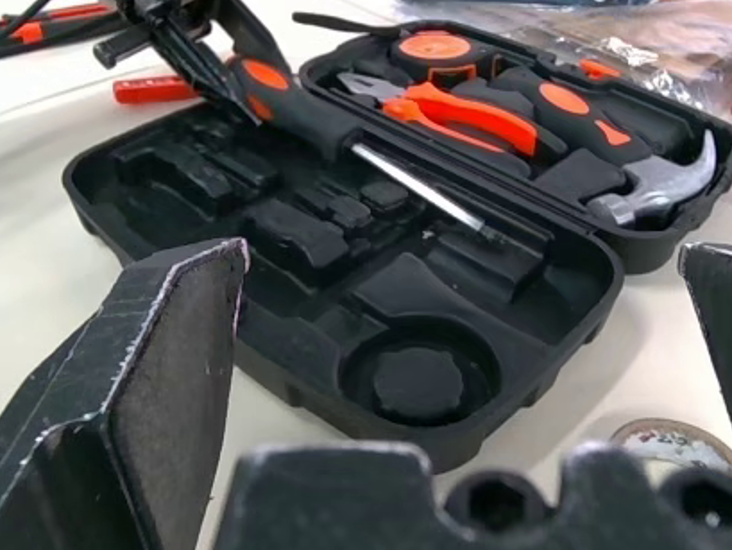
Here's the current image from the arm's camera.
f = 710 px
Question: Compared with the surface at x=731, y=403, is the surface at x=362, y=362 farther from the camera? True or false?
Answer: true

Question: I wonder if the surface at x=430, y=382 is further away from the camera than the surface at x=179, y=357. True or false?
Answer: true

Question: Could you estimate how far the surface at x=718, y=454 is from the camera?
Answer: approx. 0.254 m

